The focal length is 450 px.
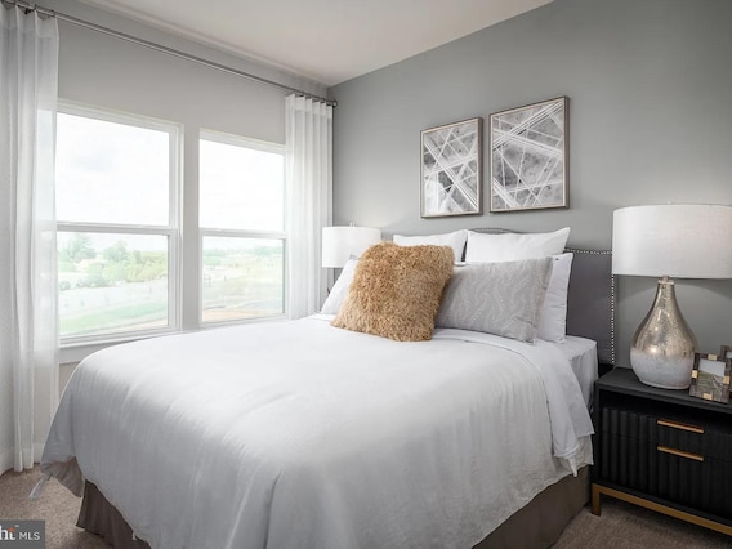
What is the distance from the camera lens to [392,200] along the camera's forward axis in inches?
145

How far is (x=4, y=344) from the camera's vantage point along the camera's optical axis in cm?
247

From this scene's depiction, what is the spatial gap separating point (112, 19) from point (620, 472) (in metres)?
3.84

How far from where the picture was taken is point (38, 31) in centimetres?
256

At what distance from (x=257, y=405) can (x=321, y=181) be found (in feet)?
10.1

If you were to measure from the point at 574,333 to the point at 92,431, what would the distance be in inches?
91.7

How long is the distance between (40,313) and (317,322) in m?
1.59

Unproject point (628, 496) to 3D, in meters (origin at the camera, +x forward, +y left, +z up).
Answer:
(1.97, -1.15, -0.98)

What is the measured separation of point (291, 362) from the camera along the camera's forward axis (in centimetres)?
164

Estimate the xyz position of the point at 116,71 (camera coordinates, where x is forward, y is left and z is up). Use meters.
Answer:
(2.94, 1.62, 1.32)

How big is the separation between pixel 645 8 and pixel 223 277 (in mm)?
3218

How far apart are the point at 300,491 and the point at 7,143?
2.65 metres

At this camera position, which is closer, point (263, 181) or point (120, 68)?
point (120, 68)

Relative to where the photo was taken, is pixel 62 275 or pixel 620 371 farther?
pixel 62 275

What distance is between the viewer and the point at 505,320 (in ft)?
6.74

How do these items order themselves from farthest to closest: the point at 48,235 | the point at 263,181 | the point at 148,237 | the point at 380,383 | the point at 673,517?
1. the point at 263,181
2. the point at 148,237
3. the point at 48,235
4. the point at 673,517
5. the point at 380,383

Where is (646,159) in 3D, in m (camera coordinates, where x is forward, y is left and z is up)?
(2.38, -1.48, 0.61)

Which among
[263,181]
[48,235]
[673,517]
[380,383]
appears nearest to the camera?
[380,383]

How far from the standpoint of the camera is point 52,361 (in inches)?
104

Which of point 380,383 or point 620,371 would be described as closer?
point 380,383

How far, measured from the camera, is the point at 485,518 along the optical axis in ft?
4.50

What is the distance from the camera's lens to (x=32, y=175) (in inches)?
100

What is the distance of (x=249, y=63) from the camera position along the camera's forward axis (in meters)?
3.59
